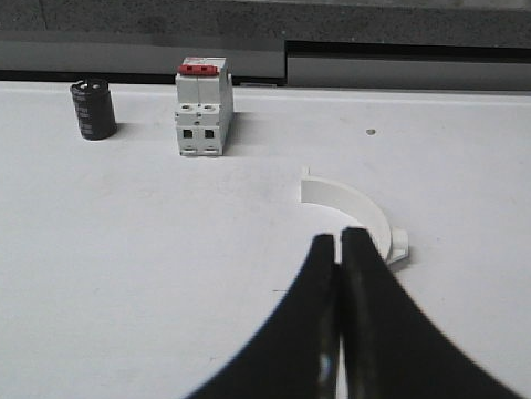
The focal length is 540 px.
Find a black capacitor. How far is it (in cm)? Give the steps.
Position in the image: (90, 92)
Opposite edges: (87, 78), (101, 139)
Size in pixels = sqrt((101 - 87)^2 + (139 - 78)^2) = 63 px
Real size: about 5.3 cm
Distance from the camera = focal length * real size / size in pixels = 540 * 5.3 / 63 = 45.4 cm
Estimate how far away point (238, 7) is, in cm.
52.4
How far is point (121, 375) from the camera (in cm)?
28.3
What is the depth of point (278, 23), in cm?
53.3
